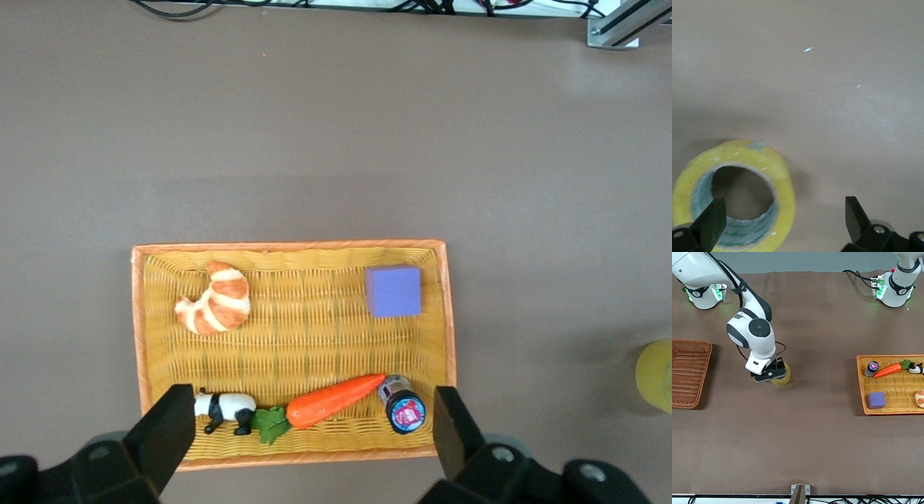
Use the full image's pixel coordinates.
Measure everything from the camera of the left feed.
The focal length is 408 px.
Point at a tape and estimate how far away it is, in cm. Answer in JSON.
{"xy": [656, 375], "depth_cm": 58.4}
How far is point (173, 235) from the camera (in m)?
0.560
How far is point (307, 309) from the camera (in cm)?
57.1
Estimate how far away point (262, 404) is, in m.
0.566
